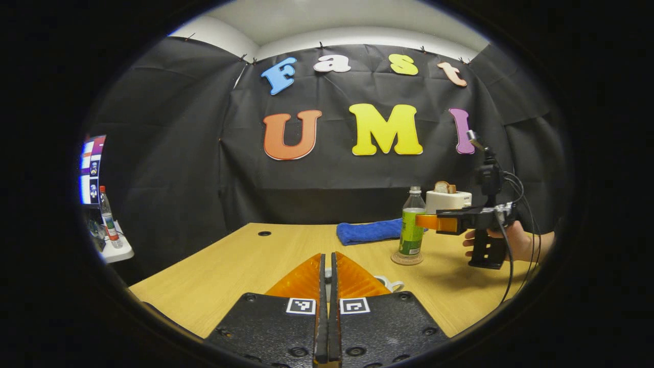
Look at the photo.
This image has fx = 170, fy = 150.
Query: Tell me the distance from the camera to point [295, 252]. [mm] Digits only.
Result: 439
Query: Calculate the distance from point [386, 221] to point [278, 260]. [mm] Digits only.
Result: 435
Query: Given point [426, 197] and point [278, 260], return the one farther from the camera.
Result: point [426, 197]
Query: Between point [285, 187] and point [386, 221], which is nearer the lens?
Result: point [386, 221]
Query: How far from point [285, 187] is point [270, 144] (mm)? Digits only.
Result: 264
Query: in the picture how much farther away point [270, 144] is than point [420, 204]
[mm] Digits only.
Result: 428
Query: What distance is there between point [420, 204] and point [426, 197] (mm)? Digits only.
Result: 362
